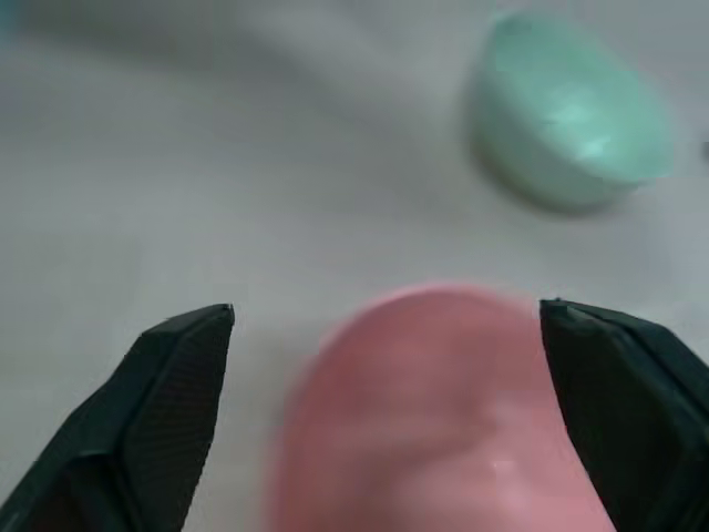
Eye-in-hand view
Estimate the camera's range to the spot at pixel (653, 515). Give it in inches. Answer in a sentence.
The camera is separated from the spot at pixel (653, 515) by 2.5in.
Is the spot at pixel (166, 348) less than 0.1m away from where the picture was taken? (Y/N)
Y
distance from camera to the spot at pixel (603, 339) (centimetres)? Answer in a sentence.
The distance from the camera to the spot at pixel (603, 339) is 7.5cm.
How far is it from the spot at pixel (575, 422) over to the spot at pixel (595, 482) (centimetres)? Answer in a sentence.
The real-world distance between the spot at pixel (575, 422) and the spot at pixel (595, 482) is approximately 1.1cm.
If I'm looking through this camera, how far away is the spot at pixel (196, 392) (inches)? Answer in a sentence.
The camera sees the spot at pixel (196, 392) at a depth of 3.1in.
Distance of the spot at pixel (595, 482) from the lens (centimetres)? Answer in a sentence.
The estimated depth of the spot at pixel (595, 482) from the camera is 7.8cm.
